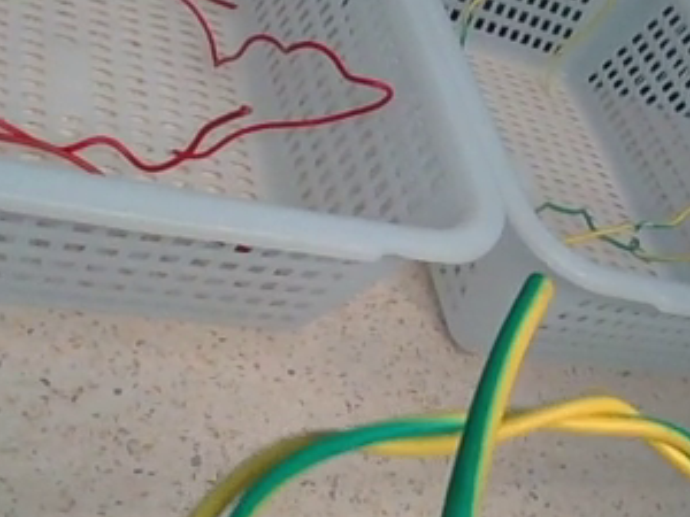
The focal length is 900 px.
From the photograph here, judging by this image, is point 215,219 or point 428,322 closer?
point 215,219

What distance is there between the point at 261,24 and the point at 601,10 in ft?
0.897

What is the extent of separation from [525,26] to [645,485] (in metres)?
0.349

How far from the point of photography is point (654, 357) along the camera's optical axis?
44.7 centimetres

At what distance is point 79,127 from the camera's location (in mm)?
409

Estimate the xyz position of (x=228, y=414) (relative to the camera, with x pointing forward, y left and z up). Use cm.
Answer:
(35.1, 4.5, -6.1)

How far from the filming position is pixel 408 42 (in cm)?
39.0

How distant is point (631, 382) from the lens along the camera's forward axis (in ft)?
1.554

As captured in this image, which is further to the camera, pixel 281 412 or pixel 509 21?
pixel 509 21

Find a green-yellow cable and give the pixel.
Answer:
(477, 437)

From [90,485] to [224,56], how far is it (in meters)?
0.260

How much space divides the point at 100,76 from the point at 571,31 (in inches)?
14.22

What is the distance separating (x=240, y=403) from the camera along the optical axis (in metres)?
0.358

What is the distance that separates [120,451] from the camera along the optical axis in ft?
1.054

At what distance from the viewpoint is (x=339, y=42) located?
43.2cm

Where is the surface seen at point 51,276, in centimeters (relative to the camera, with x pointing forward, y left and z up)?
(31.6, 10.0, -0.7)

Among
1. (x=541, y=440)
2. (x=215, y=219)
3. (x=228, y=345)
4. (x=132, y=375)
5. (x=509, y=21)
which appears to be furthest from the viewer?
(x=509, y=21)

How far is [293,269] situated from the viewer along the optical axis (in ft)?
1.052
